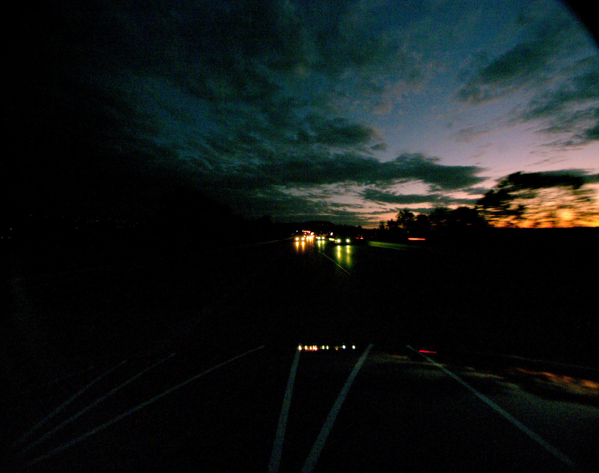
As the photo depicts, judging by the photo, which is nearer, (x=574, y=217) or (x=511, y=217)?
(x=574, y=217)

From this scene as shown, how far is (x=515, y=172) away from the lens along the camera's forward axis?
100.0ft

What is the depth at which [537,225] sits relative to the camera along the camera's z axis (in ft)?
92.9

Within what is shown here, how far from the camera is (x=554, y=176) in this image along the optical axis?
26921 mm

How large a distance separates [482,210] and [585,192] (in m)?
13.8

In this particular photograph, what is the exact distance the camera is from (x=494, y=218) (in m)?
35.2

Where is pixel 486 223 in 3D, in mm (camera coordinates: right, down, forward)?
(31727, -2668, 35876)

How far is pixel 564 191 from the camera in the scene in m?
25.8

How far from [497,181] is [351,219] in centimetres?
2311

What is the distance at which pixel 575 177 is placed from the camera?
25612 mm

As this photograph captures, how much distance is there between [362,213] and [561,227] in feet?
82.7

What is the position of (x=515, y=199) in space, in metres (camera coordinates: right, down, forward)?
(30.20, -5.52, 29.56)

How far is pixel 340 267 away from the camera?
1070cm

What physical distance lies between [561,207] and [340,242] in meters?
27.7

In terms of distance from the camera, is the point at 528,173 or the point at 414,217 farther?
the point at 414,217

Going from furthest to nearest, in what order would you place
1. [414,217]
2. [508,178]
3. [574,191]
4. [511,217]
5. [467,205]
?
[414,217], [467,205], [511,217], [508,178], [574,191]

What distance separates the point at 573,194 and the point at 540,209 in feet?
23.6

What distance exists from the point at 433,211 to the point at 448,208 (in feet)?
9.86

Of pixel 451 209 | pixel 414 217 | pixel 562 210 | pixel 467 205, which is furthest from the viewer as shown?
pixel 414 217

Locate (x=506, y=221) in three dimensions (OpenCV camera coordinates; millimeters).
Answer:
(36184, -3053, 36981)

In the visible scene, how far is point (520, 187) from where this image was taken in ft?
96.1

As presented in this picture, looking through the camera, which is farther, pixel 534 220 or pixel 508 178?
pixel 508 178

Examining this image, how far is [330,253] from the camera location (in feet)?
61.0
